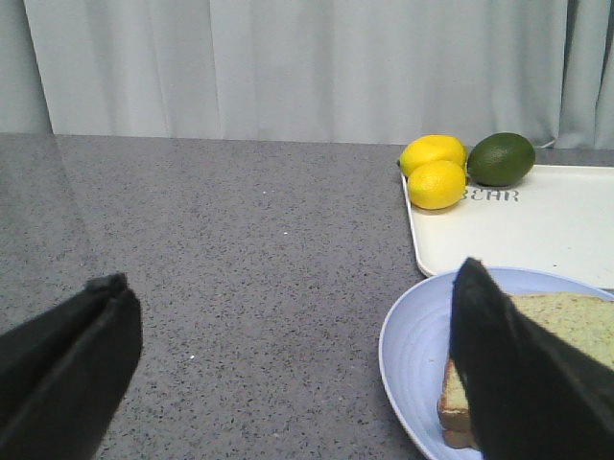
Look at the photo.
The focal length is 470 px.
How far is the surface at (74,132) beyond the plate located at (413,356) as seen from the camera in cm? Reply in plain English.
Seen from the camera, the surface at (74,132) lies further off than the plate located at (413,356) by about 44.5 cm.
please estimate depth for the bread located at (571,317)
In cm, please. Reply in plain English.
From the lens, the bread located at (571,317) is about 32.2 cm away.
What's the distance from my viewpoint to the surface at (14,314) in cm? Reply in plain English.
The surface at (14,314) lies at roughly 41.7 cm from the camera.
From where this photo was taken, how far away is the surface at (58,149) in cm? Reply in plain English.
The picture puts the surface at (58,149) at a depth of 75.4 cm.
